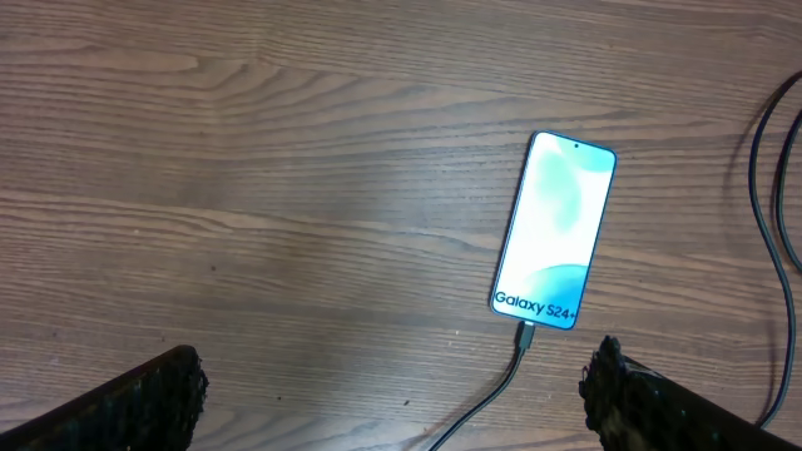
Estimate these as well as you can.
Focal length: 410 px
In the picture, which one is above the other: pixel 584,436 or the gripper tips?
the gripper tips
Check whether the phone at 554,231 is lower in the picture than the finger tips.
no
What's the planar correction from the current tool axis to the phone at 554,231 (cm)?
right 12.7 cm, down 8.1 cm
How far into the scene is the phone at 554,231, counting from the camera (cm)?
around 33.9 cm
